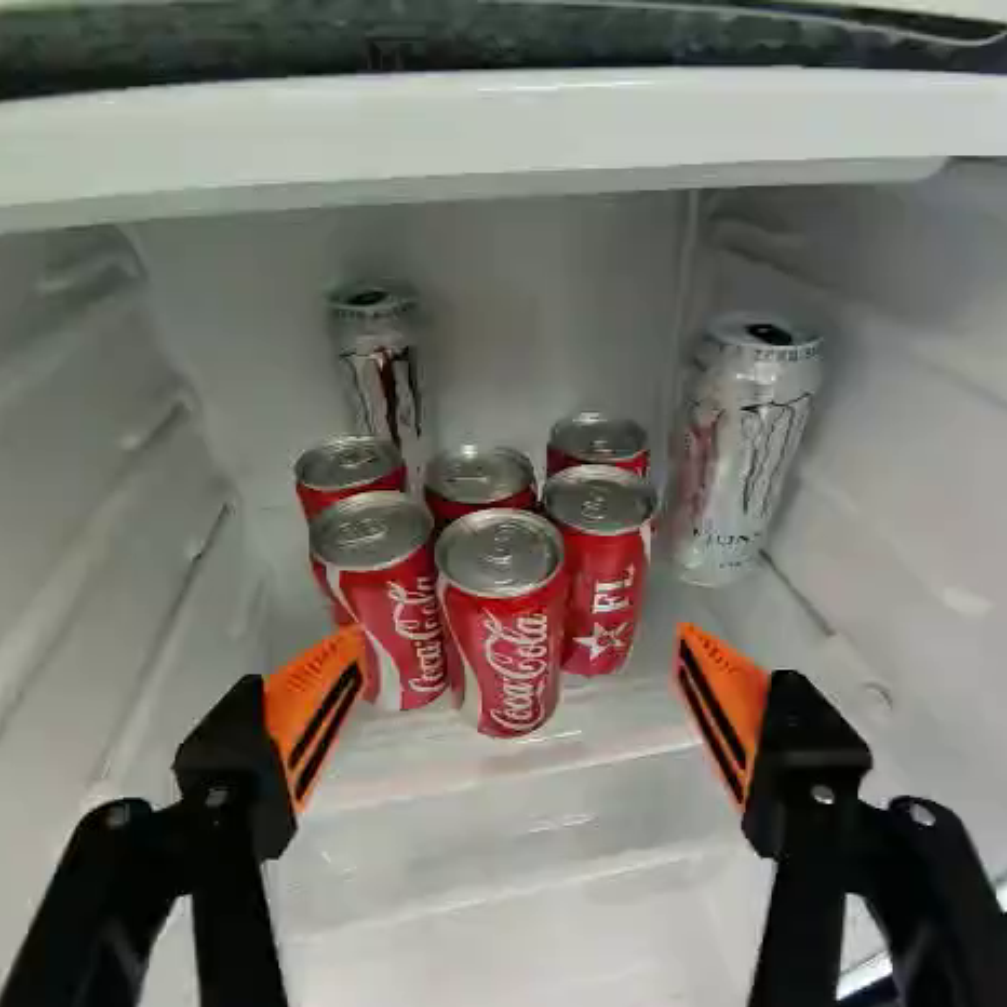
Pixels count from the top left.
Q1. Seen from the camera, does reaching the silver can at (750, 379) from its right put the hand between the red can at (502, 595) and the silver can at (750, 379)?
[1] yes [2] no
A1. [2]

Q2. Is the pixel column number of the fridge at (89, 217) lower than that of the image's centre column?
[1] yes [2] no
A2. [1]

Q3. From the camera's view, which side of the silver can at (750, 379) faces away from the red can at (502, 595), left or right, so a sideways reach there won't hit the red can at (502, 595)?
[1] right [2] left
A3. [1]

